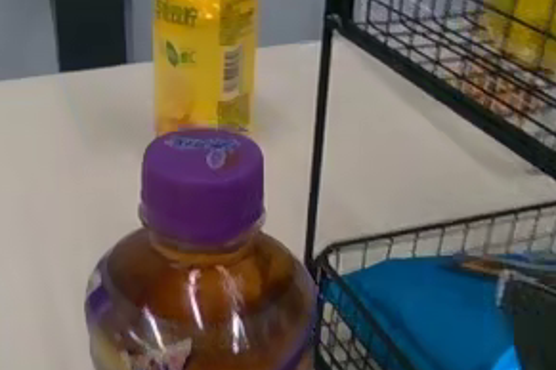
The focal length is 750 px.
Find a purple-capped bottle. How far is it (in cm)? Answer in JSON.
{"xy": [201, 304], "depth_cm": 18.1}
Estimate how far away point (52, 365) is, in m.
0.330
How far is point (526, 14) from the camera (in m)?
0.216
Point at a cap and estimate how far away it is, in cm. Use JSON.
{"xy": [201, 189], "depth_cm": 16.9}
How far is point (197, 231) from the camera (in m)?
0.173
